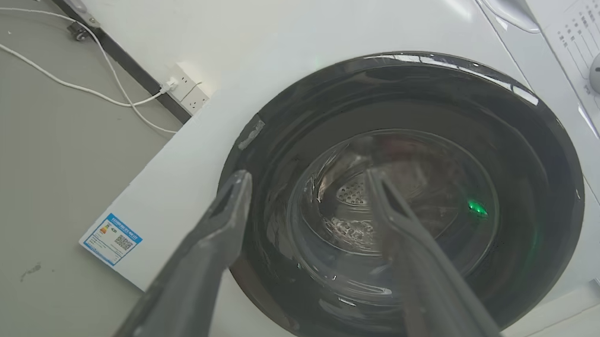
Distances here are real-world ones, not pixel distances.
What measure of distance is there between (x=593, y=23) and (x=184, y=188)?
0.604m

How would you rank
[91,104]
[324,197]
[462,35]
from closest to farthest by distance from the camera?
[462,35], [324,197], [91,104]

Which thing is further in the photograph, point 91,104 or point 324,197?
point 91,104

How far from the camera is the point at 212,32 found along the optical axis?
36.20 inches

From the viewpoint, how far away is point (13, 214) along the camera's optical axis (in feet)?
1.750

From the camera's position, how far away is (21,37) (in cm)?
78.5

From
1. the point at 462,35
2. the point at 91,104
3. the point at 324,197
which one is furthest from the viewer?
the point at 91,104

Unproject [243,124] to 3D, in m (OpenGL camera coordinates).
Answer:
(-0.076, 0.060, -0.396)

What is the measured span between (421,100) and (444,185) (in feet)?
0.530

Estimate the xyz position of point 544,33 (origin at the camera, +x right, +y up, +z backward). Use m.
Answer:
(0.307, 0.170, -0.334)

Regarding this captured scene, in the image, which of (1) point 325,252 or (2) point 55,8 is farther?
(2) point 55,8

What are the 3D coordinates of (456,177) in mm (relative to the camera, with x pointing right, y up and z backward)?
(228, -13, -410)

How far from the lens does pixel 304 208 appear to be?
0.477 metres

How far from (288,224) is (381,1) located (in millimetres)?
336

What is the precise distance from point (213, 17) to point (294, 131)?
729 mm

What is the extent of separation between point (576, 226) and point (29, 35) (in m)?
1.299

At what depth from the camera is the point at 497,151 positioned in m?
0.351

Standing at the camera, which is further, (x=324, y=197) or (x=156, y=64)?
(x=156, y=64)

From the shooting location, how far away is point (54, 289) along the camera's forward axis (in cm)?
50.8

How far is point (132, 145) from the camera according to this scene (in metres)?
0.851

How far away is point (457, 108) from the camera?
33.3 cm

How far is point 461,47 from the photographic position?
1.034ft

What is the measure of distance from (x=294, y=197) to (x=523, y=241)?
0.331 meters
